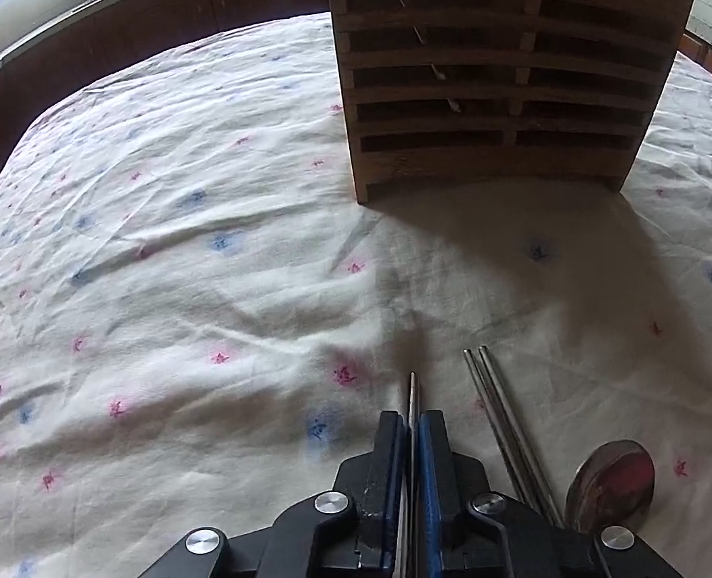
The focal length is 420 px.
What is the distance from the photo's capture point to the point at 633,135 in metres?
0.159

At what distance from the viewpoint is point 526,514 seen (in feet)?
0.226

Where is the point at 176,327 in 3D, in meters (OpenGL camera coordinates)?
(-0.071, -0.014, -0.154)

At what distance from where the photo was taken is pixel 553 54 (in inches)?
5.14

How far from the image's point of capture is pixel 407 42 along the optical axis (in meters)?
0.130

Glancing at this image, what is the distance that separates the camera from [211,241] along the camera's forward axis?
7.12 inches

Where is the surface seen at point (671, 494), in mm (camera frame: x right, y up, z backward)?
(102, -67, -95)

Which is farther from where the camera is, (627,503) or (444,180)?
(444,180)

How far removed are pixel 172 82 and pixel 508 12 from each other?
0.303m

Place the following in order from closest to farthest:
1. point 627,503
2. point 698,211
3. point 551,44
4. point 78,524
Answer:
point 627,503 → point 78,524 → point 551,44 → point 698,211

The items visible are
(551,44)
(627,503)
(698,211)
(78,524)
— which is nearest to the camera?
(627,503)

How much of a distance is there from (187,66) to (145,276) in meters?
0.266

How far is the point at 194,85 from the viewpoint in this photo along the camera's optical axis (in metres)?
0.299

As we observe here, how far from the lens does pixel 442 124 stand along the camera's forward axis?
159 millimetres

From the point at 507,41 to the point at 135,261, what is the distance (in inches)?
7.25

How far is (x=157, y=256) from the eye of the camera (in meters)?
0.179

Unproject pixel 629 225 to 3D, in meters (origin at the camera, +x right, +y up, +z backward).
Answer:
(0.129, 0.033, -0.167)

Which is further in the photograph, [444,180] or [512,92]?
[444,180]

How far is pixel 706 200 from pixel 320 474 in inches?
9.74

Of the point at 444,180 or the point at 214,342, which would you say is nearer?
the point at 214,342

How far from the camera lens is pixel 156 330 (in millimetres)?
154

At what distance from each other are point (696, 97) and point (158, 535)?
1.597 ft

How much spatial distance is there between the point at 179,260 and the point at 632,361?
0.623 ft
